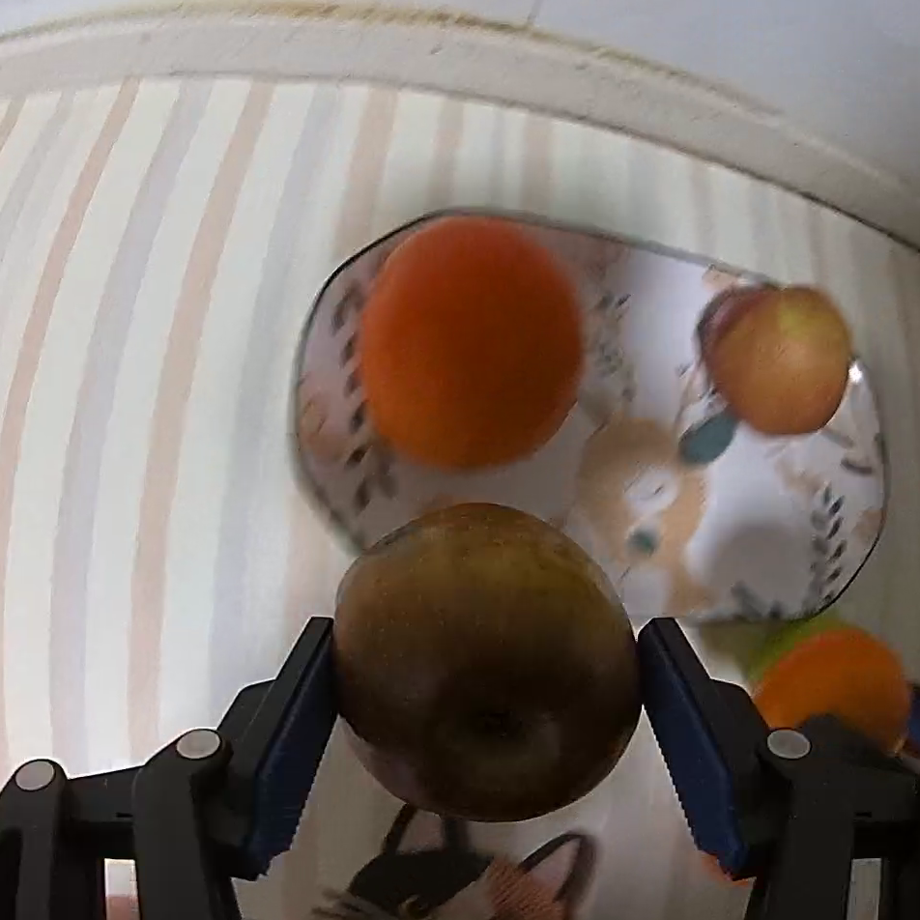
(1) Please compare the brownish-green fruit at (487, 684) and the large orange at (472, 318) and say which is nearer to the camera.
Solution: the brownish-green fruit
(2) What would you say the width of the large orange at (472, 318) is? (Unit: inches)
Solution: 2.7 inches
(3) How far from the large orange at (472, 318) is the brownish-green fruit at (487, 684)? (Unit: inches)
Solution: 4.1 inches
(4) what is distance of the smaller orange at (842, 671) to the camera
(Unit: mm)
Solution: 148 millimeters
